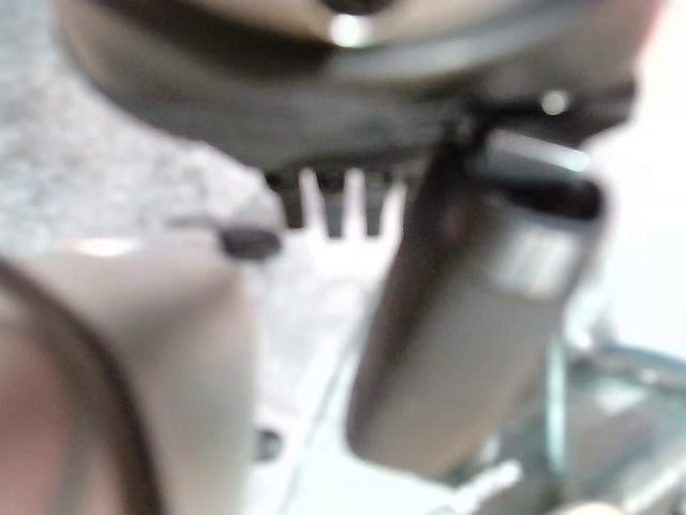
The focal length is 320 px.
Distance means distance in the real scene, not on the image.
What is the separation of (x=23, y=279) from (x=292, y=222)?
0.089m

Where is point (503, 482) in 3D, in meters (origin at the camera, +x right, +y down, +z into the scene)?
(0.142, 0.209, 0.321)

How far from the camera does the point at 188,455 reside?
2.79 inches

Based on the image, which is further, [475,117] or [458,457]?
[458,457]

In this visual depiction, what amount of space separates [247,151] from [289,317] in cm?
50.8

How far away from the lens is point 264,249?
19.61 inches

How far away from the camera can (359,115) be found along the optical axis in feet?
0.181

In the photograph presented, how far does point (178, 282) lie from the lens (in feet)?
0.365

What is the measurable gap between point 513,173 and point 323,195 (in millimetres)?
79

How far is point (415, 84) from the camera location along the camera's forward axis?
4.9cm

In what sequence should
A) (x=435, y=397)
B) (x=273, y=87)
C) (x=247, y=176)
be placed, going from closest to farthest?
(x=273, y=87)
(x=435, y=397)
(x=247, y=176)

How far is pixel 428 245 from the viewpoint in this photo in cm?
6.1

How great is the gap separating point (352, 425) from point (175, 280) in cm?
7.6

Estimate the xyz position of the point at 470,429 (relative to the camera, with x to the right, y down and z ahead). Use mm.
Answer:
(25, 36, 73)

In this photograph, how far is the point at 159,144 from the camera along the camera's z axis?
0.468 metres

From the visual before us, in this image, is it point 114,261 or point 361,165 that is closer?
point 361,165

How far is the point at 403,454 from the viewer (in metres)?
0.083

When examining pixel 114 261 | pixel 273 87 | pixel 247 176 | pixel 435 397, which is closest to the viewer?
pixel 273 87

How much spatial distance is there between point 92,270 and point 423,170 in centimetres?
9.0

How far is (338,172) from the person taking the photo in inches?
3.08

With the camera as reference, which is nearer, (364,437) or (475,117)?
(475,117)

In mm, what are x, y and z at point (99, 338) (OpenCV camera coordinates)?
(-52, 14, 65)

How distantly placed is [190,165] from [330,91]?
1.685 feet
